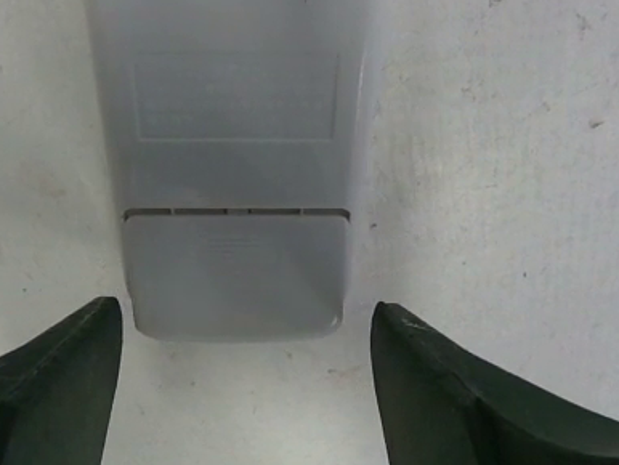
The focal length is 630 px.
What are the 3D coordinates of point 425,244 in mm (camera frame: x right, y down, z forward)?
(29, 3, 164)

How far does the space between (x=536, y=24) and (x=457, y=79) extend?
0.72 inches

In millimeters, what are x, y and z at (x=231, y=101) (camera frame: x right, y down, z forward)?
(-15, -25, 118)

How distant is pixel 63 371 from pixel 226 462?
0.12 meters

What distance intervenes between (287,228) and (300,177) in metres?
0.01

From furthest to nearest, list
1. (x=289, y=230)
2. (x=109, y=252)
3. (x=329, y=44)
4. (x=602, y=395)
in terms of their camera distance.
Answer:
(x=602, y=395)
(x=109, y=252)
(x=289, y=230)
(x=329, y=44)

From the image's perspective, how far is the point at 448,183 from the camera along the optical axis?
0.15 metres

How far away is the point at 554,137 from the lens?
0.15m

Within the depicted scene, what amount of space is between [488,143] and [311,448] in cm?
11.8

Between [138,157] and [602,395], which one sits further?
[602,395]

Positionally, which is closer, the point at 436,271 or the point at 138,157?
the point at 138,157

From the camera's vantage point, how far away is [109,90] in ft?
0.38

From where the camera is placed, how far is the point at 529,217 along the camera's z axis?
0.531ft

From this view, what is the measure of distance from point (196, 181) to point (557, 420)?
0.08 m

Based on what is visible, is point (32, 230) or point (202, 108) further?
point (32, 230)

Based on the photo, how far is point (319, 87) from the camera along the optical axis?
11.9cm

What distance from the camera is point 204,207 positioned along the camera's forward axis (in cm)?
13.1

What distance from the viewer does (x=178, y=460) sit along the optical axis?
0.21 m

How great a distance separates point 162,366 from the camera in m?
0.18

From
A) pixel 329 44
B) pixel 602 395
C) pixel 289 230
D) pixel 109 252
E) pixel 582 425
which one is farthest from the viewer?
pixel 602 395

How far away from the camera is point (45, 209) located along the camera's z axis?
149mm

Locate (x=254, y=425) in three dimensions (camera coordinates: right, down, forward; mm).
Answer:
(-18, 62, 202)

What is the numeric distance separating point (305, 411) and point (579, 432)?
133 mm
